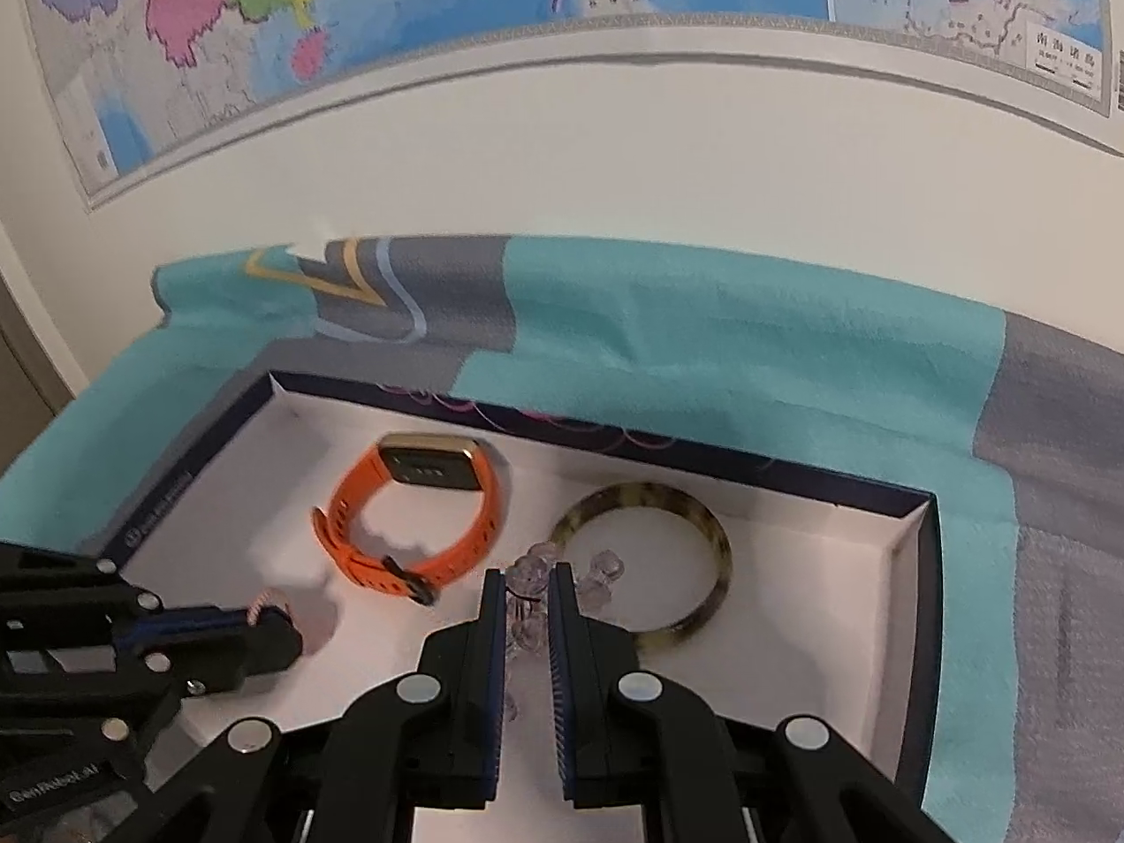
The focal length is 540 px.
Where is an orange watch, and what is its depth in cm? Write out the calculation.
Position in the image: (413, 459)
Edges: (350, 580), (482, 448)
Size in the image = √((482 - 350)² + (580 - 448)²) = 187 px
Actual size ≈ 6.6 cm
Depth = focal length · actual size / size in the image = 540 · 6.6 / 187 = 19.1 cm
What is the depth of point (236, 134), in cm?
30.9
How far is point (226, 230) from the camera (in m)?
0.390
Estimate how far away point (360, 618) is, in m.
0.179
